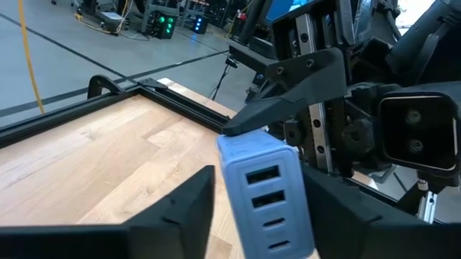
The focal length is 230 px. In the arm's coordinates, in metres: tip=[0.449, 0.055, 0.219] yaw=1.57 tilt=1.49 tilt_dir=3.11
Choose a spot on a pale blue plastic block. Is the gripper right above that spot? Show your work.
Pale blue plastic block: pixel (266, 193)
Spot straight below the gripper: (253, 172)
Error right in the picture ≈ -0.002 m
Error up in the picture ≈ -0.026 m
Picture right, in the arm's axes = (cos(yaw), sin(yaw)) = (cos(1.57), sin(1.57)) = (0.001, 1.000)
Picture up, in the arm's axes = (-sin(yaw), cos(yaw)) = (-1.000, 0.001)
Move = error right · picture right + error up · picture up = -0.002 · (0.001, 1.000) + (-0.026) · (-1.000, 0.001) = (0.026, -0.002) m
Goal = tip + move = (0.449, 0.055) + (0.026, -0.002) = (0.475, 0.053) m
Distance to move = √(0.026² + (-0.002)²) = 0.026 m
Lined up (within 0.02 m)? 0.026 ≥ 0.02, so no
